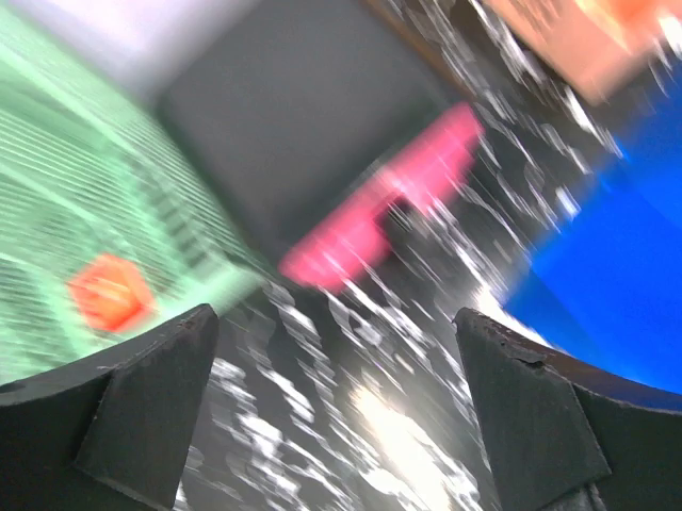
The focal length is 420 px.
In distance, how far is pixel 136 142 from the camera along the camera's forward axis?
1.311 ft

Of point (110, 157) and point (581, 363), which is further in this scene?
point (110, 157)

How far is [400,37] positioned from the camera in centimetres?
28.6

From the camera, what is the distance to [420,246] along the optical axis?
0.44 meters

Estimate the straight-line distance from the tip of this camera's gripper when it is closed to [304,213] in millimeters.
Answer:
141

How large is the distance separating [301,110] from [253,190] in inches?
2.55

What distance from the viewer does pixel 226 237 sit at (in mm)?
452

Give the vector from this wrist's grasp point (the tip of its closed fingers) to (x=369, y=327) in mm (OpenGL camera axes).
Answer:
(30, -53, -293)

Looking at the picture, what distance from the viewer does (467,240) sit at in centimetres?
43.5

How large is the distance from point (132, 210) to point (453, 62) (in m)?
0.41

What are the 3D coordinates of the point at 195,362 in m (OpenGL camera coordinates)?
(-0.045, -0.031, -0.126)

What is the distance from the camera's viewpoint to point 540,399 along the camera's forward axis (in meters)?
0.09

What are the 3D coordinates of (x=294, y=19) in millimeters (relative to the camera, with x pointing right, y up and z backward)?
(-34, 173, -296)

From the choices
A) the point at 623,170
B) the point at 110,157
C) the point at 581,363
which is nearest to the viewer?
the point at 581,363

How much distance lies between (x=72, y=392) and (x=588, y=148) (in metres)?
0.48

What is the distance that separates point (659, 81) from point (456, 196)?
9.16 inches

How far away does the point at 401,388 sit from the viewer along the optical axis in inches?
16.93

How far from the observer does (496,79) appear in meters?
0.45

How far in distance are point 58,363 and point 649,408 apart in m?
0.57

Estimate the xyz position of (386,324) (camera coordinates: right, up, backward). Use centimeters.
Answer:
(4.6, -6.8, -44.0)

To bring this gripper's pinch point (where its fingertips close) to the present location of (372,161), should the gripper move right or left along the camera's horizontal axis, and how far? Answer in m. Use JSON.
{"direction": "right", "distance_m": 0.022}

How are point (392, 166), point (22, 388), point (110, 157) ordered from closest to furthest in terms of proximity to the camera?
point (22, 388) → point (392, 166) → point (110, 157)

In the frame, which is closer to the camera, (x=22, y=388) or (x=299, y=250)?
(x=22, y=388)

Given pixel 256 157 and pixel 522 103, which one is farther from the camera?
pixel 522 103

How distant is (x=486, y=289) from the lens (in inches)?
16.76

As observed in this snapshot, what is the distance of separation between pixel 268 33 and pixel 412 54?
0.11 m

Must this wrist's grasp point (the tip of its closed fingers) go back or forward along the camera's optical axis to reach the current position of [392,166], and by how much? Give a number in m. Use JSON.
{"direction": "forward", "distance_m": 0.129}
